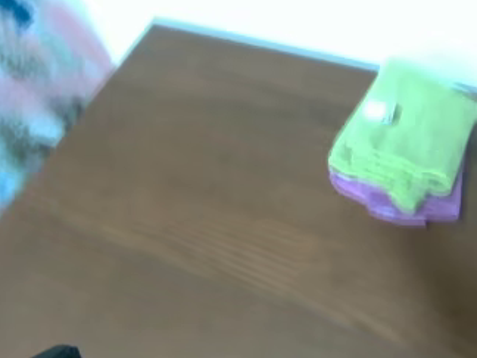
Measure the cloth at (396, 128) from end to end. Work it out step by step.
Real size ≈ 12.0 cm
Opposite edges: (358, 106), (460, 166)
Size in pixels = √((460 − 358)² + (166 − 106)²) = 118 px
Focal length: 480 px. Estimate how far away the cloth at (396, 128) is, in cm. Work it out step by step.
Depth = focal length × real size ÷ size in pixels = 480 × 12.0 ÷ 118 = 48.8 cm
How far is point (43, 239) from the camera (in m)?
0.567
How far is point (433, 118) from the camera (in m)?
0.499
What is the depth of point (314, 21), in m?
0.680
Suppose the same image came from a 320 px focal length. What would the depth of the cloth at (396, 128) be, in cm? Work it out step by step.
Depth = focal length × real size ÷ size in pixels = 320 × 12.0 ÷ 118 = 32.5 cm
